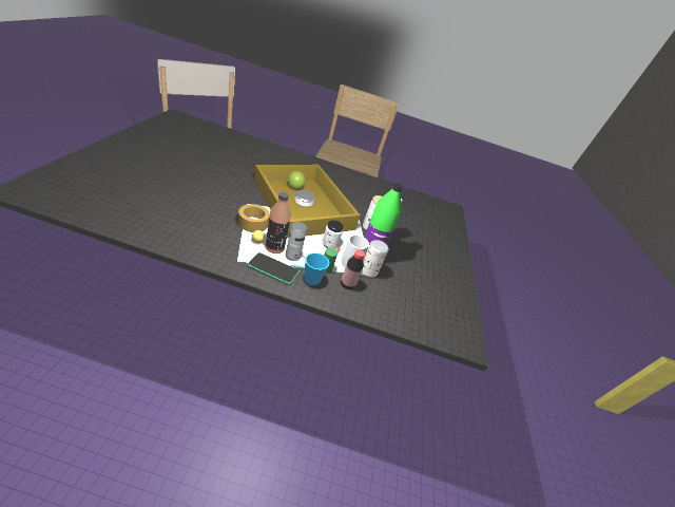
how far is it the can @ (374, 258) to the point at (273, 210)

0.37 m

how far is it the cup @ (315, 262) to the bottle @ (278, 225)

0.17 m

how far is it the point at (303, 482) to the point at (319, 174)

1.25 m

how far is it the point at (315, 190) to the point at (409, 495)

1.30 m

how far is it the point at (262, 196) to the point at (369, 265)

0.56 m

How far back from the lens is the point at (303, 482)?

1.27 m

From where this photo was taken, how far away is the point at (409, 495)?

1.32 m

